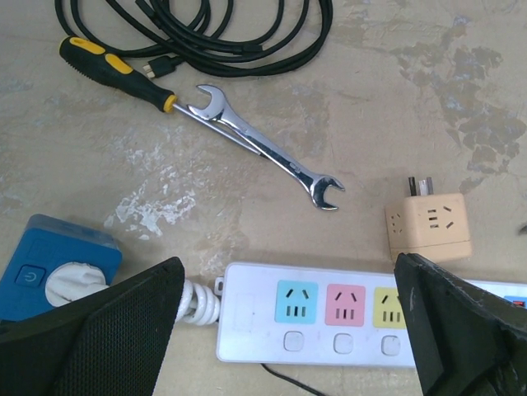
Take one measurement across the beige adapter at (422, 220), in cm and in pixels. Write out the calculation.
True span: about 6.8 cm
Opposite edges: (387, 226), (465, 213)
Span in the image = sqrt((465 - 387)^2 + (226 - 213)^2) = 79 px
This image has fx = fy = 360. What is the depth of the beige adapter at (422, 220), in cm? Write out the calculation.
Distance = focal length * true span / span in the image = 360 * 6.8 / 79 = 31.0 cm
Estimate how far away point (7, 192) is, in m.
0.296
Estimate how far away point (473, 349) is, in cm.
8.4
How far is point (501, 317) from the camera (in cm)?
8.3
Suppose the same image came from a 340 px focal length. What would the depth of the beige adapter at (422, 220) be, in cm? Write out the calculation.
Distance = focal length * true span / span in the image = 340 * 6.8 / 79 = 29.3 cm
